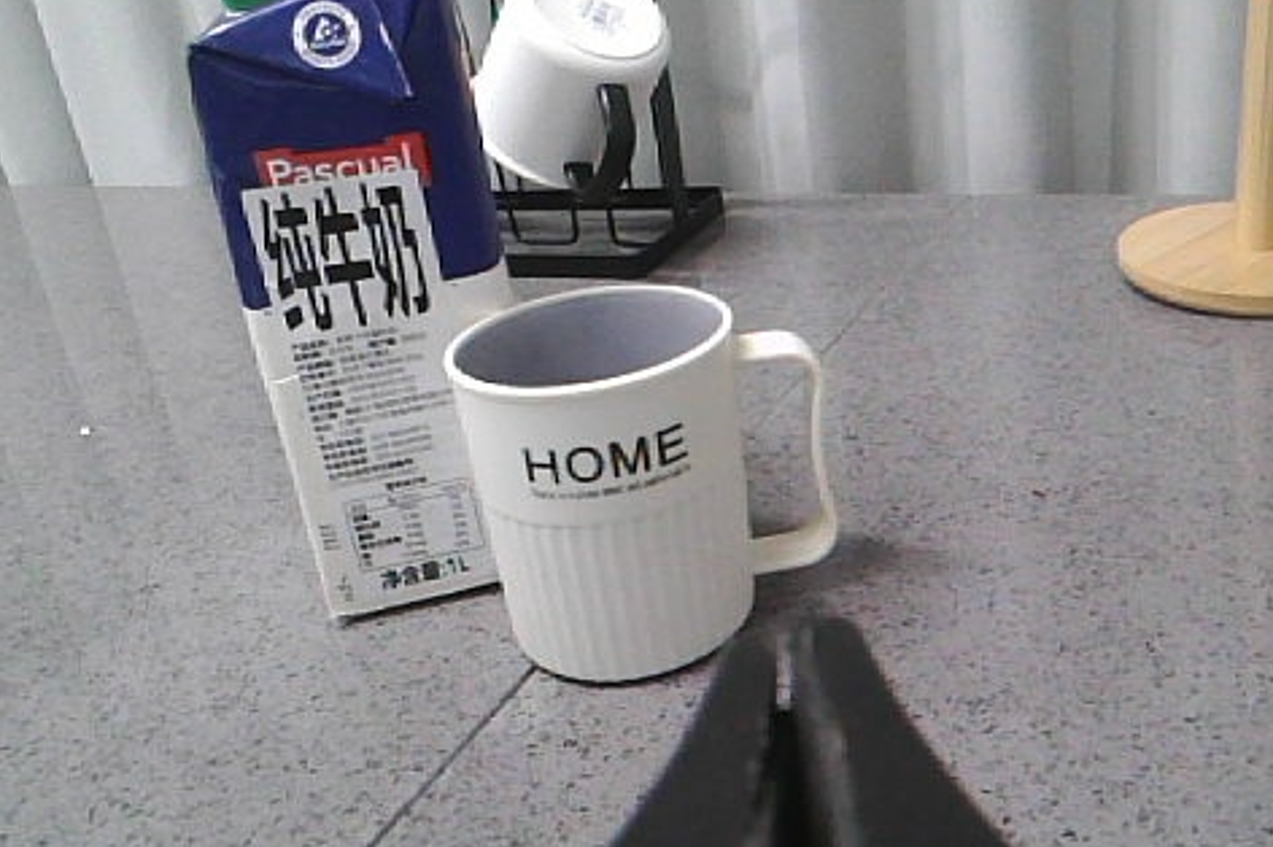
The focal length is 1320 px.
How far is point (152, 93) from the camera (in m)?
1.076
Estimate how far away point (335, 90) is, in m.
0.379
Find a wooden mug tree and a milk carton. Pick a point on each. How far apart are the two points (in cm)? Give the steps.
Wooden mug tree: pixel (1258, 252), depth ≈ 62.8 cm
Milk carton: pixel (330, 76), depth ≈ 37.7 cm
Offset across the image ≈ 35.6 cm
Depth offset = 62.8 − 37.7 = 25.1 cm
Straight-line distance = √(offset across the image² + depth offset²) = √(35.6² + 25.1²) = 43.6 cm
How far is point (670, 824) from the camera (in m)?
0.082
